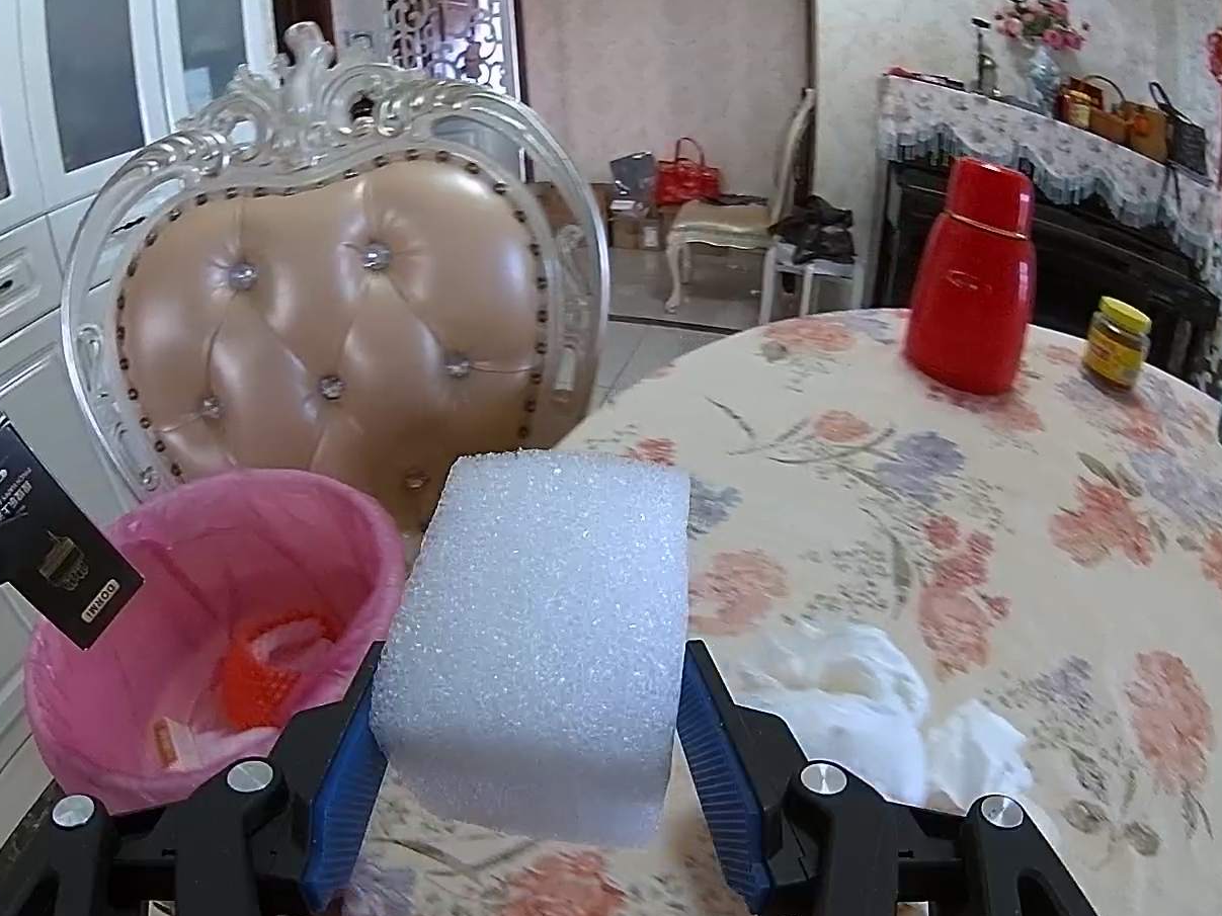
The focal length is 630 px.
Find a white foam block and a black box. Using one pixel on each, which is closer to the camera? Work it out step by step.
White foam block: at (525, 692), depth ≈ 9.3 cm
Black box: at (81, 578), depth ≈ 17.9 cm
Comparison: 9.3 < 17.9
Answer: white foam block
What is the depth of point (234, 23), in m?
1.150
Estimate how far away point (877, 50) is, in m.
1.718
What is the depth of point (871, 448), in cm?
44.5
